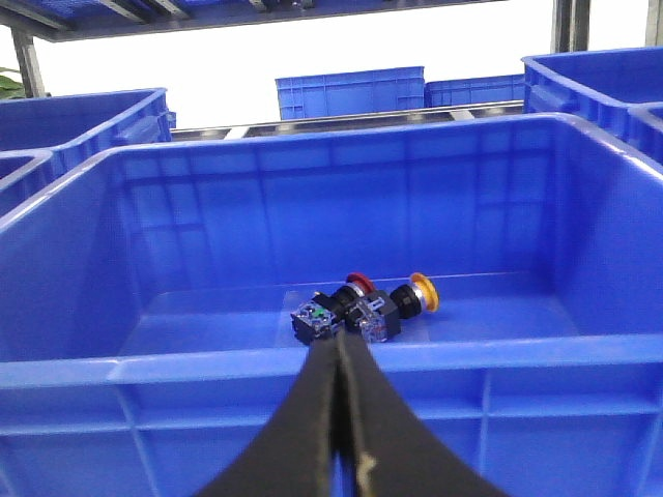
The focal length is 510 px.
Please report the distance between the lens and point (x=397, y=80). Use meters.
1.471 m or so.

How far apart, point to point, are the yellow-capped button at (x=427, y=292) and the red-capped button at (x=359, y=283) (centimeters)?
approx 6.2 cm

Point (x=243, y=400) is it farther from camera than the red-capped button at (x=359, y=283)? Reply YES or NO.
NO

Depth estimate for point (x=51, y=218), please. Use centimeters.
Depth: 37.7 cm.

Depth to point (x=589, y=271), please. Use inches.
Roughly 16.1 in from the viewpoint.

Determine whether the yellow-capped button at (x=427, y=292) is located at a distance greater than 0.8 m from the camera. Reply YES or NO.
NO

